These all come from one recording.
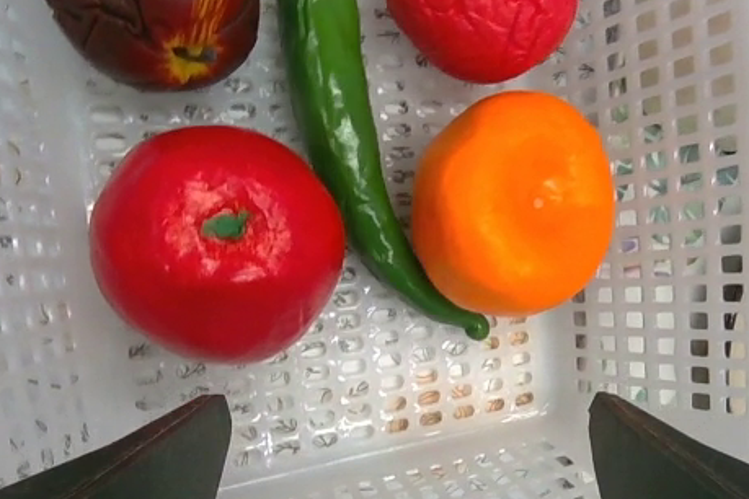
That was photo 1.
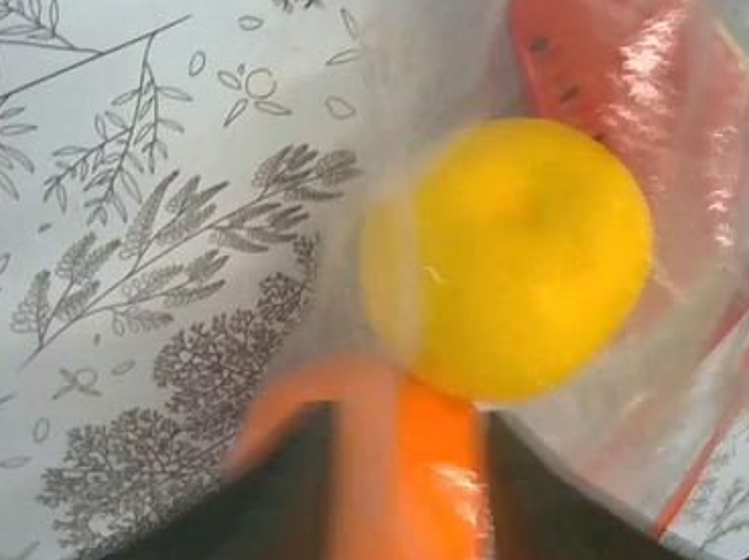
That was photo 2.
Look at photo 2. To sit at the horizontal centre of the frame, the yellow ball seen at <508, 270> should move left.
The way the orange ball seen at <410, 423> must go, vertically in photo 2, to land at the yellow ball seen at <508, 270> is up.
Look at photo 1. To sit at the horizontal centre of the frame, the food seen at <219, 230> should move right.
